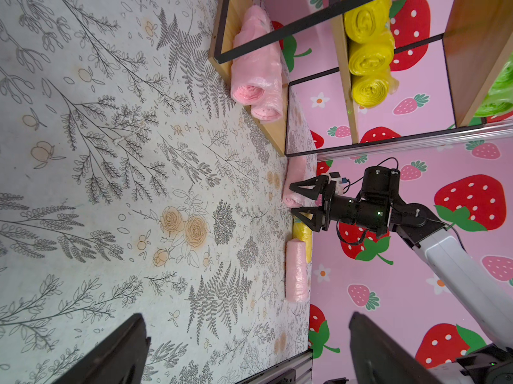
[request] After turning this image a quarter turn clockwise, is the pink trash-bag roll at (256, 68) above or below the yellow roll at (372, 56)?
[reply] above
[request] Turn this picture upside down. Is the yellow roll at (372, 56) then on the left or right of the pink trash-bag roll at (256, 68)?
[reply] left
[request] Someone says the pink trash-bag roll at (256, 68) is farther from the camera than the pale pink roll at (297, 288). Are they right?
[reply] no
